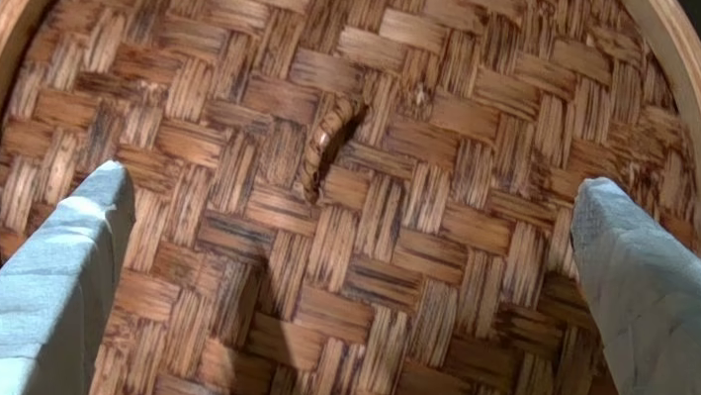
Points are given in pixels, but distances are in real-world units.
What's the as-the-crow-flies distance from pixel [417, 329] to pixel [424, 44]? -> Roughly 9.7 cm in a straight line.
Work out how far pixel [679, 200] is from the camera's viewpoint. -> That's 22.5 cm.
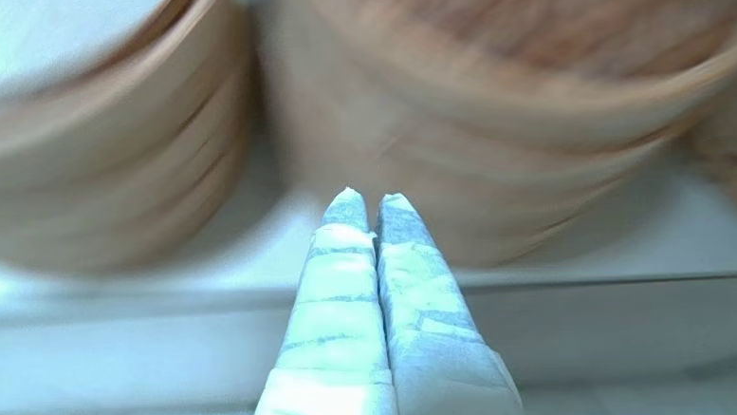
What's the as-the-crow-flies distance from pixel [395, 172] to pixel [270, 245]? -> Roughly 14.6 cm in a straight line.
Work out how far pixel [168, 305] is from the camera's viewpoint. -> That's 42.1 cm.
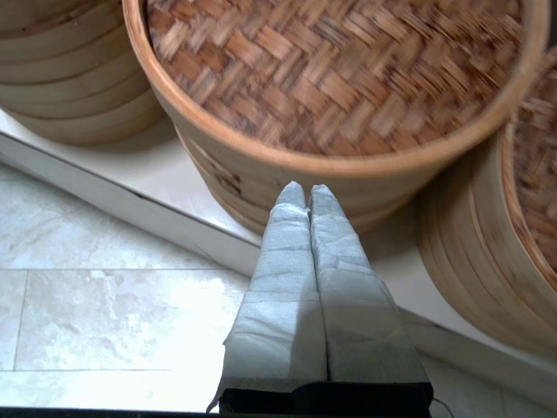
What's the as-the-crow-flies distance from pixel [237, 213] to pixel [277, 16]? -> Roughly 20.1 cm in a straight line.
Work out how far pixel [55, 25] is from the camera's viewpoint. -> That's 28.2 cm.
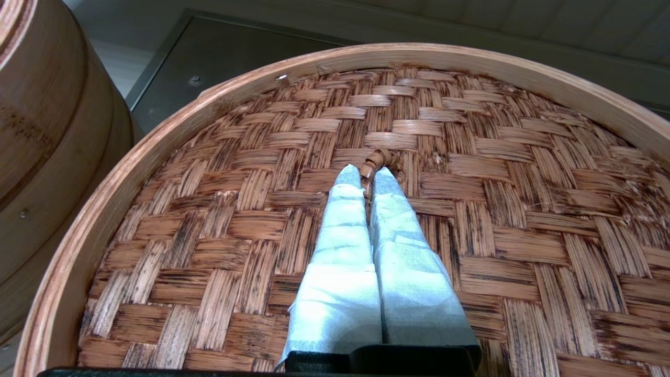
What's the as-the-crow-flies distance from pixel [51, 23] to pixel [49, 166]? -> Roughly 6.3 cm in a straight line.
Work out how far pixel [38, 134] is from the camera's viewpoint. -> That's 14.6 cm.
